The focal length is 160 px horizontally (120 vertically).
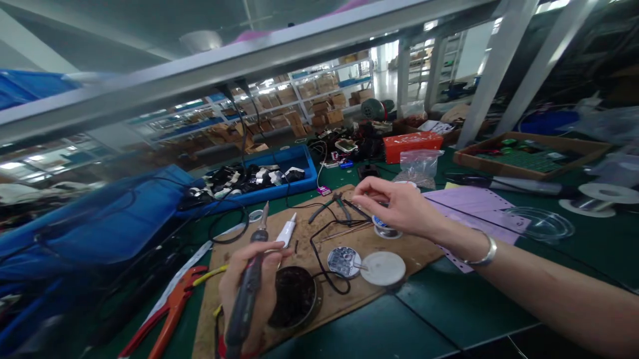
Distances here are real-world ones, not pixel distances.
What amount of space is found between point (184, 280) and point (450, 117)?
103.0 centimetres

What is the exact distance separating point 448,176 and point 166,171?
960 millimetres

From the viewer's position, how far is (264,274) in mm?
184

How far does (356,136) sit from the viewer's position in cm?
68.0

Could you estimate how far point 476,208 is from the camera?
0.355 metres

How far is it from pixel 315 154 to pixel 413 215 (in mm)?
638

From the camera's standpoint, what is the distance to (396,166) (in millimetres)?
569

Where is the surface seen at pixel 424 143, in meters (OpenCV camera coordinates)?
(0.335, -0.149, 0.500)

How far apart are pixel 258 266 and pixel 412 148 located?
1.855 feet

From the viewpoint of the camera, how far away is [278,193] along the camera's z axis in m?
0.512

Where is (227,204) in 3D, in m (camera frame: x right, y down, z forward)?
(-0.322, 0.123, 0.539)

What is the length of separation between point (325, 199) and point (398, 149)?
1.080 ft

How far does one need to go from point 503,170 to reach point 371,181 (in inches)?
17.37

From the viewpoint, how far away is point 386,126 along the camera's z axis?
0.736 m

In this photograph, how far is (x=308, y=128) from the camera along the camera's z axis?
380.7 centimetres

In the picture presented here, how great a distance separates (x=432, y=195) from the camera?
0.414 meters

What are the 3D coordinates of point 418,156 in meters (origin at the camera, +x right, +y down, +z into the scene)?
(0.318, -0.094, 0.507)

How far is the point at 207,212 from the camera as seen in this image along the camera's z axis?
508 millimetres
